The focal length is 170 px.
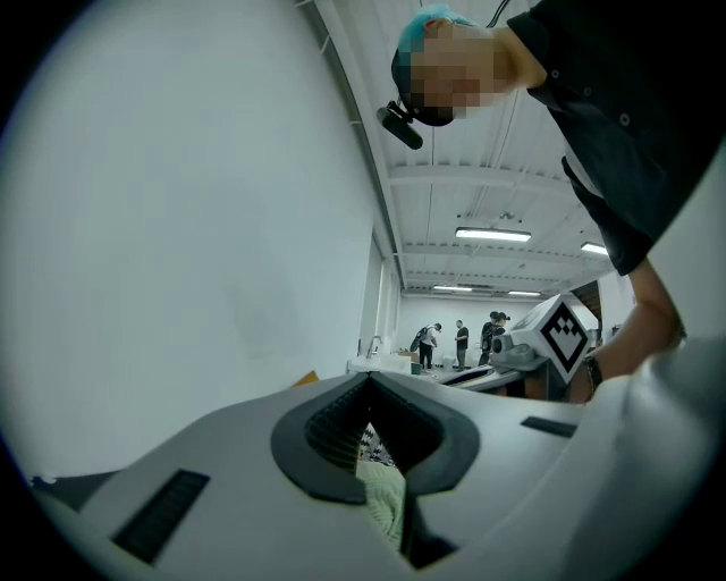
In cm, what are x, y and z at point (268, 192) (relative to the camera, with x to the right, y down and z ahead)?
(-36.9, -35.9, 54.0)

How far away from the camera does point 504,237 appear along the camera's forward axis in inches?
82.81

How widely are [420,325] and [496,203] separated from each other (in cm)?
431.5

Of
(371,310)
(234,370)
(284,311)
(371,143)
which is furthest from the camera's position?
(371,310)

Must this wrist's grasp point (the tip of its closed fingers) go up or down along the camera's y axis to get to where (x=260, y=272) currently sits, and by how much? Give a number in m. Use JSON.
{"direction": "up", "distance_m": 0.106}

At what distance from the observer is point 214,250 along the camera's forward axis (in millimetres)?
381

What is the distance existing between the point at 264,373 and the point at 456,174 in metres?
2.281

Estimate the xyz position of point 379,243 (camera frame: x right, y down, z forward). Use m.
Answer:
(0.230, -0.788, 2.970)

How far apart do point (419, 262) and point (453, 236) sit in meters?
1.428

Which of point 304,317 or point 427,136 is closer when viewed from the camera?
point 304,317

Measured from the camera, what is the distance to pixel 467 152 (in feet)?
4.473

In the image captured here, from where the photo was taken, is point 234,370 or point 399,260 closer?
point 234,370

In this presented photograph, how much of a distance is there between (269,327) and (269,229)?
371 mm

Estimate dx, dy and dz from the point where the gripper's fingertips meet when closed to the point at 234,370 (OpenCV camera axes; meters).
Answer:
(-0.432, 0.213, 0.324)

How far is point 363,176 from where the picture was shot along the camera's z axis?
62.04 inches

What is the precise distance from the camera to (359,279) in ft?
5.207

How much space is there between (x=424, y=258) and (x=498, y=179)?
268.9 cm

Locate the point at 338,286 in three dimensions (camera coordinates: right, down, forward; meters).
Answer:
(-0.195, -0.008, 1.181)

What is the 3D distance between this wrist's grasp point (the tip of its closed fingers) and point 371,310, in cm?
276.1

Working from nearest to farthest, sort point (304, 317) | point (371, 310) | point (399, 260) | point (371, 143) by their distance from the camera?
point (304, 317), point (371, 143), point (371, 310), point (399, 260)

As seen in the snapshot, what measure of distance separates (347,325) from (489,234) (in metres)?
2.366

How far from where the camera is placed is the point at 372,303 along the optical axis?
2928mm

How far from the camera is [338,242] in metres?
1.144

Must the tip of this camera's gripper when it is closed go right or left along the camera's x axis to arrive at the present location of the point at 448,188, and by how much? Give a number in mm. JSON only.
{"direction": "right", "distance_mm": 1073}

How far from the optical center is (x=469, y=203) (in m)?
2.092

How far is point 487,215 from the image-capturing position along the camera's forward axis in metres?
2.197

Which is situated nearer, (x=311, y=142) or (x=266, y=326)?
(x=266, y=326)
